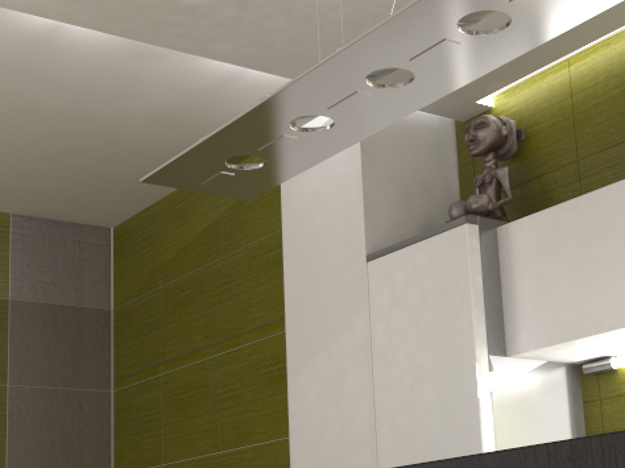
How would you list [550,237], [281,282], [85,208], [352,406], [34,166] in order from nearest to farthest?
1. [550,237]
2. [352,406]
3. [281,282]
4. [34,166]
5. [85,208]

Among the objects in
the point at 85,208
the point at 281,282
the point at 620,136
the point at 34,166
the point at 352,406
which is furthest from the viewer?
the point at 85,208

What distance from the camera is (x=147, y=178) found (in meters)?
3.01

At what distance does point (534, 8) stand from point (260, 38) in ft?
5.70

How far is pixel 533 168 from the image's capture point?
165 inches

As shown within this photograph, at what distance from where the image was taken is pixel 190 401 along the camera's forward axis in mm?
5104

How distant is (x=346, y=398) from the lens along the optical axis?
4.16 metres

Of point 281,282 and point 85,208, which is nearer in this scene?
point 281,282

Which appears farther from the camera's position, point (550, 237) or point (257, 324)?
point (257, 324)

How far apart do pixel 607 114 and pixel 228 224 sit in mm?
1769

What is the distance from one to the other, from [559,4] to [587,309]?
146 cm

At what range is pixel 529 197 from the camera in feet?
13.7

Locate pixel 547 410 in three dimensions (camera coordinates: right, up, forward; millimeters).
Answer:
(763, -572, 3737)

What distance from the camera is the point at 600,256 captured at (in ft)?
11.2

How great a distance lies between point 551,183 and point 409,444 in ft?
3.45

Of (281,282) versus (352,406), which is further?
(281,282)

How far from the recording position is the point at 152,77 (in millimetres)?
4269

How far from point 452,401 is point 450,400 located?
0.04ft

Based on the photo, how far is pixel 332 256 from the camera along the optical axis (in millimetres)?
4343

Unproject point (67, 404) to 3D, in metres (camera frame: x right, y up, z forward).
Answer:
(-1.18, -0.82, 5.63)

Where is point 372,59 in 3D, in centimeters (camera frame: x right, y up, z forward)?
(12, 35, 238)

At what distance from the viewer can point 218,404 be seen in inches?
193

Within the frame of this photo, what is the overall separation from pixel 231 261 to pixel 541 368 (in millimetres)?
1644
